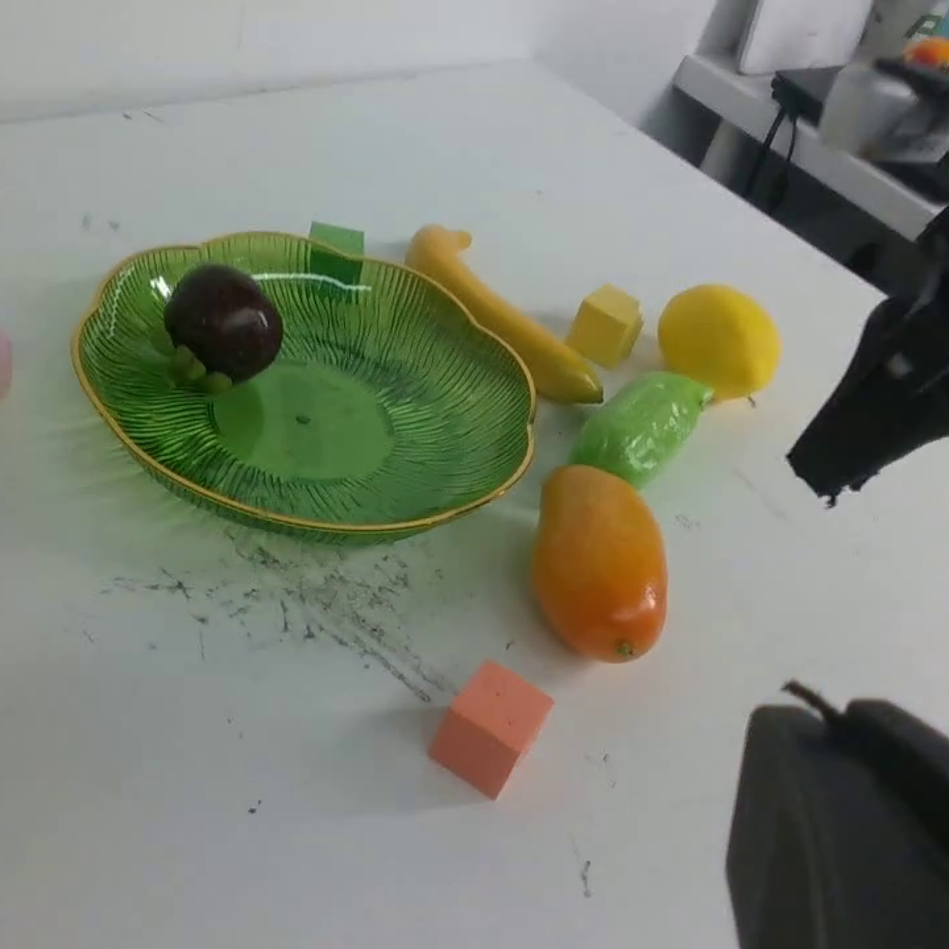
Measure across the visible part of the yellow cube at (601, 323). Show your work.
Real size: about 4.3 cm
Opposite edges: (578, 311), (637, 341)
Size in pixels = sqrt((637 - 578)^2 + (341 - 311)^2) = 66 px
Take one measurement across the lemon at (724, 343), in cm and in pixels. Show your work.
Real size: about 8.3 cm
Opposite edges: (666, 304), (773, 376)
Size in pixels = sqrt((773 - 666)^2 + (376 - 304)^2) = 129 px
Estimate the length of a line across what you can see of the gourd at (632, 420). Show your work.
Real size: about 4.9 cm
Opposite edges: (608, 402), (676, 453)
Size in pixels = sqrt((676 - 608)^2 + (453 - 402)^2) = 85 px
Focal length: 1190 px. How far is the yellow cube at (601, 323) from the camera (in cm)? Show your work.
Depth = focal length * real size / size in pixels = 1190 * 4.3 / 66 = 77.5 cm
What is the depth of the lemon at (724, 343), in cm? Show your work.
Depth = focal length * real size / size in pixels = 1190 * 8.3 / 129 = 76.6 cm
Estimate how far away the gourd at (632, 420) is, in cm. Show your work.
Depth = focal length * real size / size in pixels = 1190 * 4.9 / 85 = 68.6 cm
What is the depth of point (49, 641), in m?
0.52
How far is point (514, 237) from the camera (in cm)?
89.4
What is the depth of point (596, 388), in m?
0.72
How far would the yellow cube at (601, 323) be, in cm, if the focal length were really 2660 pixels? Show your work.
Depth = focal length * real size / size in pixels = 2660 * 4.3 / 66 = 173.3 cm
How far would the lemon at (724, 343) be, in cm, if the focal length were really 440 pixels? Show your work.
Depth = focal length * real size / size in pixels = 440 * 8.3 / 129 = 28.3 cm
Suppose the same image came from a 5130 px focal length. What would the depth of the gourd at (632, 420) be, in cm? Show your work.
Depth = focal length * real size / size in pixels = 5130 * 4.9 / 85 = 295.7 cm
